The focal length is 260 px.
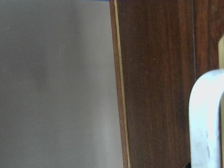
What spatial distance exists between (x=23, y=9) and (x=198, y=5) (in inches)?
5.84

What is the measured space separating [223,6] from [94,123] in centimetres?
16.5

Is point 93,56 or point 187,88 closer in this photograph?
point 187,88

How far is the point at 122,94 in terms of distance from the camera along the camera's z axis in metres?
0.26

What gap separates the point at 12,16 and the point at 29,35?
0.067 ft

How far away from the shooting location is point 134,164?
0.26m

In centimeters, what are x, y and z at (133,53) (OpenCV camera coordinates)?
(2.0, -2.8, 23.8)

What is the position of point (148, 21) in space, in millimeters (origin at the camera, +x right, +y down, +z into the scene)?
(30, -51, 213)

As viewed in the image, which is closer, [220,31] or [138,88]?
[220,31]

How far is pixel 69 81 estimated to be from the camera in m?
0.25

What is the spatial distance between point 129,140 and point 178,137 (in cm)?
7.7

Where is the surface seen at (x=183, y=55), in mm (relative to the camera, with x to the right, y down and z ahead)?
(51, -20, 180)

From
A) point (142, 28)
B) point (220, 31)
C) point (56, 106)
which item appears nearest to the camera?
point (220, 31)

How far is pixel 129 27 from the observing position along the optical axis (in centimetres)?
23.9

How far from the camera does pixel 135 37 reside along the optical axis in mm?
232

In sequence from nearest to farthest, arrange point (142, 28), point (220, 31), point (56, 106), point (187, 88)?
point (220, 31) < point (187, 88) < point (142, 28) < point (56, 106)

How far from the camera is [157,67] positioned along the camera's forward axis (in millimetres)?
209

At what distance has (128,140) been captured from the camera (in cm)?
26.4

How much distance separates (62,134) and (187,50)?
0.466 feet

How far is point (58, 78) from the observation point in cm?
24.4

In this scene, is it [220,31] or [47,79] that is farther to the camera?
[47,79]

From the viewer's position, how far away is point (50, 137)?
242 millimetres

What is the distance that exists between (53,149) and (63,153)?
1.1cm
